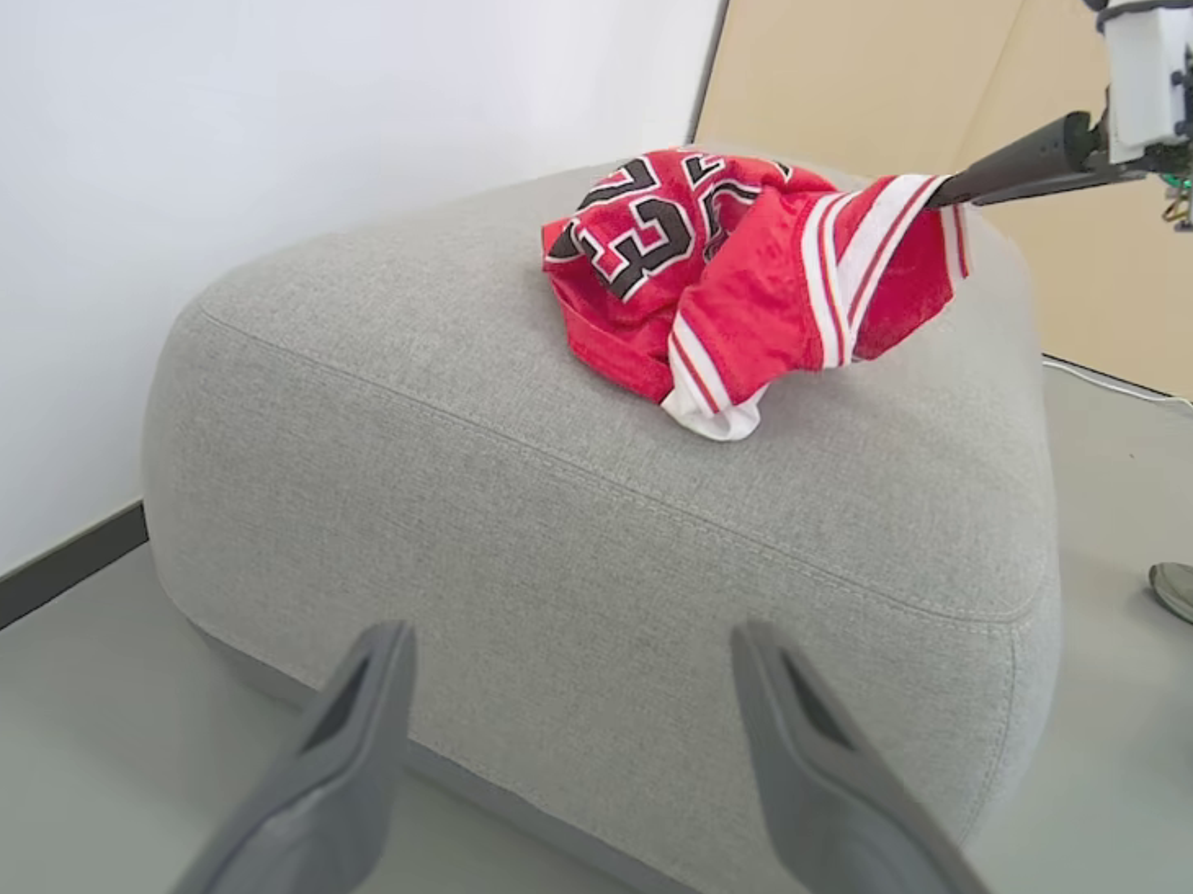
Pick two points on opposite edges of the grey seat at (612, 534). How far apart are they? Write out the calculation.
Real size ≈ 52.3 cm
Opposite edges: (141, 460), (1061, 606)
Apparent size = √((1061 − 141)² + (606 − 460)²) = 932 px
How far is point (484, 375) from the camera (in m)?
0.42
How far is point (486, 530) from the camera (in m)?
0.41
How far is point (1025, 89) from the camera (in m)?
1.46
